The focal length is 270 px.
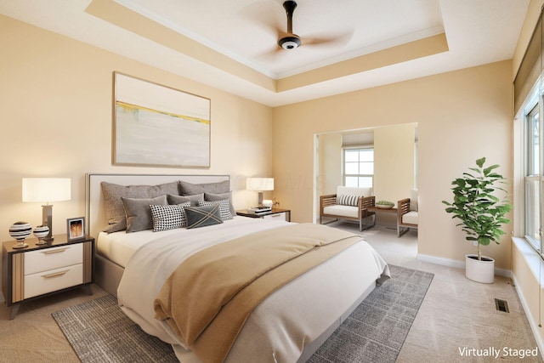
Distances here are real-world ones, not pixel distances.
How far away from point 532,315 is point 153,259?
3.01 metres

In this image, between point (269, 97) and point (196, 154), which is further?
point (269, 97)

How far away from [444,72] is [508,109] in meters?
0.88

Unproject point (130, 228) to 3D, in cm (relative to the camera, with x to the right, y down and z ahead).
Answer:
(-148, 49, 279)

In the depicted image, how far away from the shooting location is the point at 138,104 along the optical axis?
336 cm

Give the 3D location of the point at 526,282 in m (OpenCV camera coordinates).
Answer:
(2.26, 0.90, 2.38)

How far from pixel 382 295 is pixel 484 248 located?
5.68ft

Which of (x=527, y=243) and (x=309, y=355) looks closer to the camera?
(x=309, y=355)

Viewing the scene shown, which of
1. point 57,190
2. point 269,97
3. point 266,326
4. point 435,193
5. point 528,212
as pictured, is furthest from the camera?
point 269,97

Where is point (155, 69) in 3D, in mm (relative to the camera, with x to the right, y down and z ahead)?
(-1533, -1483, 3533)

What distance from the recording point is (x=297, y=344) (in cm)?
148

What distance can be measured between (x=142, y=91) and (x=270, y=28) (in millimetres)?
1776

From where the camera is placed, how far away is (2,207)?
8.12 feet

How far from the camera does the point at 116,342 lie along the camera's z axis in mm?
1910

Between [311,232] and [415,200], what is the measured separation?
392 centimetres

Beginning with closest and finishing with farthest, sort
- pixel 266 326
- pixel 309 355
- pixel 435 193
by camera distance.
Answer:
pixel 266 326 → pixel 309 355 → pixel 435 193

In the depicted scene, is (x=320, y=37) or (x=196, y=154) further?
(x=196, y=154)

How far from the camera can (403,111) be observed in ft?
12.8

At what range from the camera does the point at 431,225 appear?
146 inches

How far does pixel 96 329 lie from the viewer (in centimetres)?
207

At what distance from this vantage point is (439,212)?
144 inches

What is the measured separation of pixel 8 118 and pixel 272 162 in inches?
152

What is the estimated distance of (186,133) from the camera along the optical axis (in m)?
3.89
